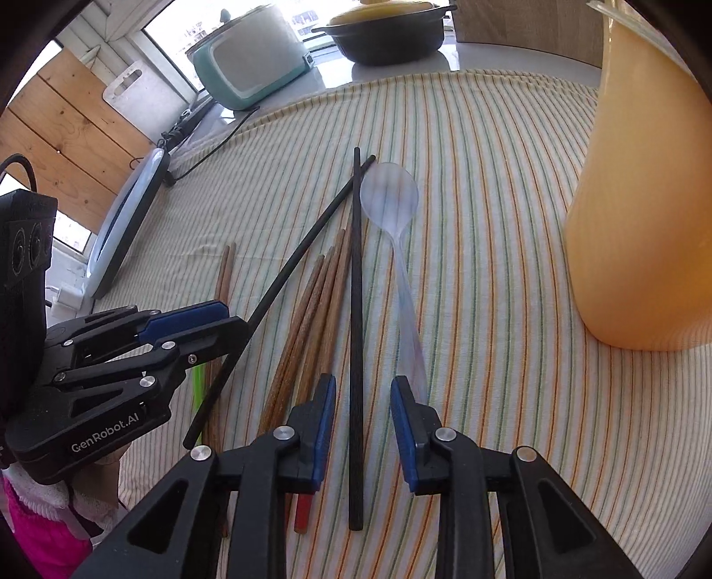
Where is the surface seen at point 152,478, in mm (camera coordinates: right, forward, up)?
(-185, 157, -153)

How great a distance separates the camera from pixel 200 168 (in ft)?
0.895

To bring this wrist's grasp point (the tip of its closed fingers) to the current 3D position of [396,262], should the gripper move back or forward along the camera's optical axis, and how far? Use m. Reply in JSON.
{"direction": "forward", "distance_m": 0.022}

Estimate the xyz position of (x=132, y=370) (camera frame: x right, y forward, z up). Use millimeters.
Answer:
(-94, 84, -26)

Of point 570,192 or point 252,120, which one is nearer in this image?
point 570,192

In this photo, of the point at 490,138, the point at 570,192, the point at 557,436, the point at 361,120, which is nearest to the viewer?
the point at 557,436

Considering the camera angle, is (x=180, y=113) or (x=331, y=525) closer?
(x=331, y=525)

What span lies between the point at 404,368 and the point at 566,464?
10.3 cm

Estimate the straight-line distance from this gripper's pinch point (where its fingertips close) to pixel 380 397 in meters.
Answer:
0.013

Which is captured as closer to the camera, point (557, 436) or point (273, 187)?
point (557, 436)

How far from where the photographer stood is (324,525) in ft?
0.378

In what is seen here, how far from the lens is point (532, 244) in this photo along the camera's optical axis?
0.426 feet

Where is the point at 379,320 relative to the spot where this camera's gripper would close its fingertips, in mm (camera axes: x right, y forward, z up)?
(10, 15, 31)

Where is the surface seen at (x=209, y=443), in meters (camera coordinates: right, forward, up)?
(-0.101, 0.150, -0.091)

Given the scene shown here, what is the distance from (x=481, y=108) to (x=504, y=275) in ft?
0.540

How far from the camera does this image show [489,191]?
0.484 feet

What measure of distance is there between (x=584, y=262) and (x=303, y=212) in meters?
0.180

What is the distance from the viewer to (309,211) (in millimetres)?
184

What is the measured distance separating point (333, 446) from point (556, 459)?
0.116 m

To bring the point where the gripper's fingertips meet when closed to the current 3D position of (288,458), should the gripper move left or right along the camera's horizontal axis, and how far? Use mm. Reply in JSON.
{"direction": "left", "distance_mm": 21}

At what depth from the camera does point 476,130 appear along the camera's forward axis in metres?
0.166

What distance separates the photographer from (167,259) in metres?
0.228

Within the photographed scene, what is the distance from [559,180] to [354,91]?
0.225 metres

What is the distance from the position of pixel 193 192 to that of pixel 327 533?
0.343 meters

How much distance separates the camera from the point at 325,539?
112mm

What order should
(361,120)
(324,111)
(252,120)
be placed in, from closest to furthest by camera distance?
(361,120) → (324,111) → (252,120)

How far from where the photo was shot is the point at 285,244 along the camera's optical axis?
7.13 inches
